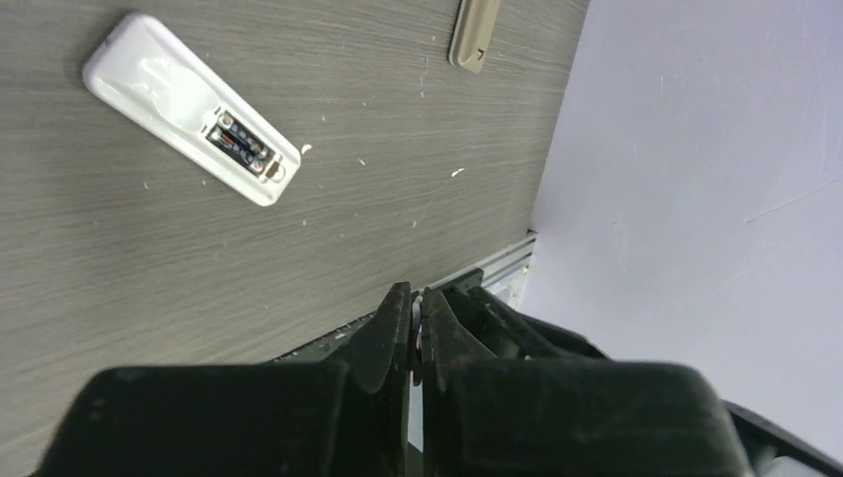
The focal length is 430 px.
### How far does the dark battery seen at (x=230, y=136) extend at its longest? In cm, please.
approx. 4.1 cm

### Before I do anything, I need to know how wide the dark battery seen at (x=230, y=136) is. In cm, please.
approx. 2.0 cm

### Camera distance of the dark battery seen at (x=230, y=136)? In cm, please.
approx. 26.3 cm

